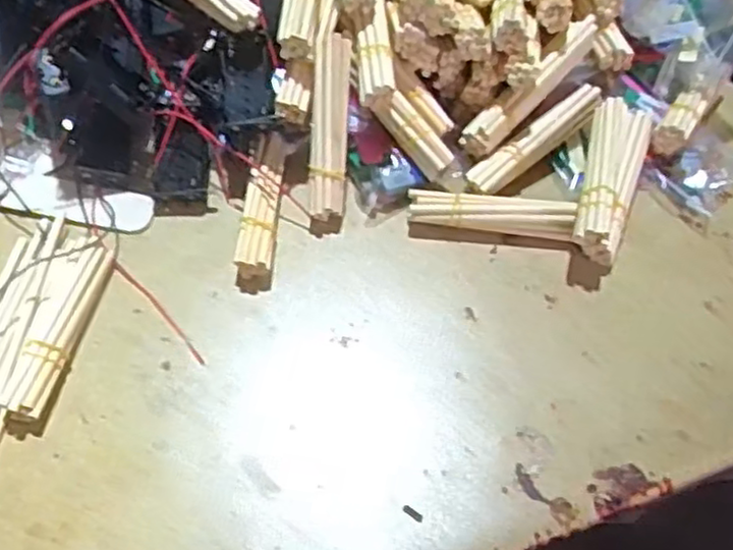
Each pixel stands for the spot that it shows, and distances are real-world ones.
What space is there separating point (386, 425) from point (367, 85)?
0.186m

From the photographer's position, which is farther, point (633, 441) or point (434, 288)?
point (434, 288)

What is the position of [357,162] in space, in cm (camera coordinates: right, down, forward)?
(-0.5, -6.9, 43.8)

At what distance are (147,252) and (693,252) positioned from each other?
12.78 inches

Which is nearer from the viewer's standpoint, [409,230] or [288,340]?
[288,340]

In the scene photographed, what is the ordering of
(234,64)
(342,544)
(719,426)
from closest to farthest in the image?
(342,544) → (719,426) → (234,64)

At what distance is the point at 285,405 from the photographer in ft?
1.210

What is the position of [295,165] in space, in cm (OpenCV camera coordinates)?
(-4.4, -6.7, 44.2)

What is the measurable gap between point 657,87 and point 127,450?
39.7 cm

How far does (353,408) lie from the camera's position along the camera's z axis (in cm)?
37.0

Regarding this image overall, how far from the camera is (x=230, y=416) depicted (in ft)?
1.198

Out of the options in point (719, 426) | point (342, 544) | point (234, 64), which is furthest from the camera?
point (234, 64)

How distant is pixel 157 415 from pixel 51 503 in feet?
0.203

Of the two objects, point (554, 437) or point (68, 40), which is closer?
point (554, 437)

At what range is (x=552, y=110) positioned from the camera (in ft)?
1.470

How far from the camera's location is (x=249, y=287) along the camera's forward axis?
40.4 centimetres

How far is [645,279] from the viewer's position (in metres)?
0.418

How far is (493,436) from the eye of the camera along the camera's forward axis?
362 mm

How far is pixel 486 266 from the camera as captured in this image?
0.419m

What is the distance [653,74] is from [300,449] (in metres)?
0.340

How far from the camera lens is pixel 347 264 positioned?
0.418m

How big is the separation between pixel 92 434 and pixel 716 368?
1.072ft

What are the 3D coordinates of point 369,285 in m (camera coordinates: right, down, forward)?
(0.001, 0.006, 0.411)
